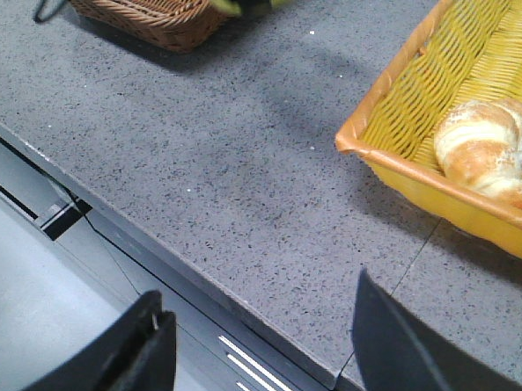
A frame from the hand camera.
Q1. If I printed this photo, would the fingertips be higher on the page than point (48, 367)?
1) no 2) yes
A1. 2) yes

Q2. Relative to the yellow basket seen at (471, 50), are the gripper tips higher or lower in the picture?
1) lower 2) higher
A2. 1) lower

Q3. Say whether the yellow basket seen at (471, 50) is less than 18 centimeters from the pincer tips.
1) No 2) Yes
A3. 1) No

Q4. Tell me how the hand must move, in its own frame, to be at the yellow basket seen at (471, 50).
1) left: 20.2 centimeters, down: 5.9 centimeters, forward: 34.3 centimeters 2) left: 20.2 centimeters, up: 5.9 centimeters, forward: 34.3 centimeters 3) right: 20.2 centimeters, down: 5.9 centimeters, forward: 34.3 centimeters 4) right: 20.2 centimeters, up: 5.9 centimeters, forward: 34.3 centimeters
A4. 4) right: 20.2 centimeters, up: 5.9 centimeters, forward: 34.3 centimeters

